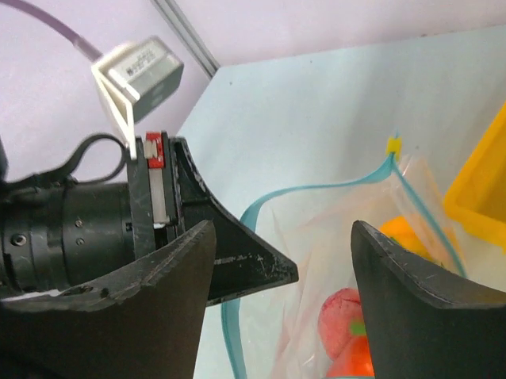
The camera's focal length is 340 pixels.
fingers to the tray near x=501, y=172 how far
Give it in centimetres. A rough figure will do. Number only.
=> 35
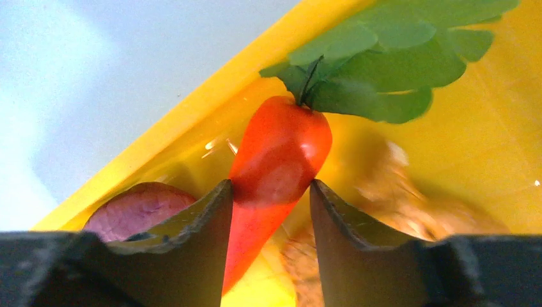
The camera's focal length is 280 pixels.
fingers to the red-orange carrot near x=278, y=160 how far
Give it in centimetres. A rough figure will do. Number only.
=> 3
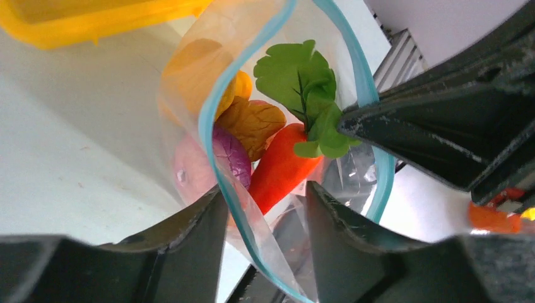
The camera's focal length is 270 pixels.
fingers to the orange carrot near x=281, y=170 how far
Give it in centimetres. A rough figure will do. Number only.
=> 6
